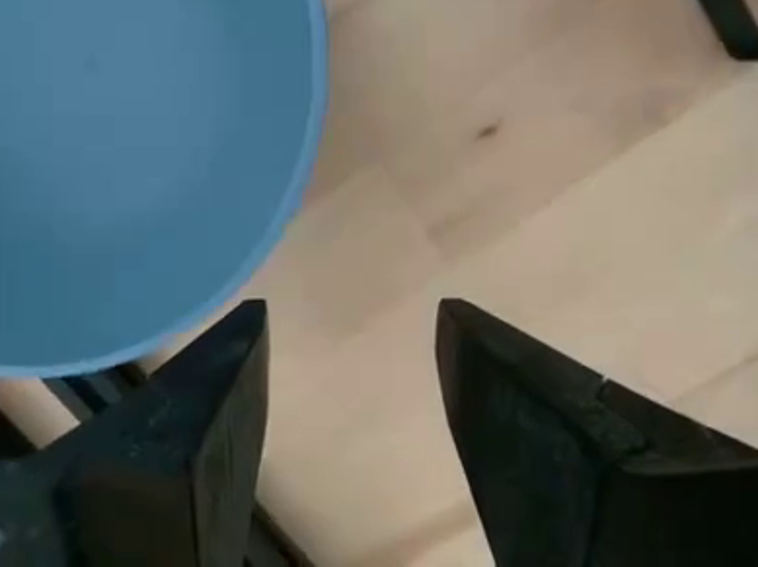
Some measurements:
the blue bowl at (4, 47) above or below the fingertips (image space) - above
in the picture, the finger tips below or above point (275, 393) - above
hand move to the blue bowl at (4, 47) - left 111 mm / up 39 mm / forward 118 mm
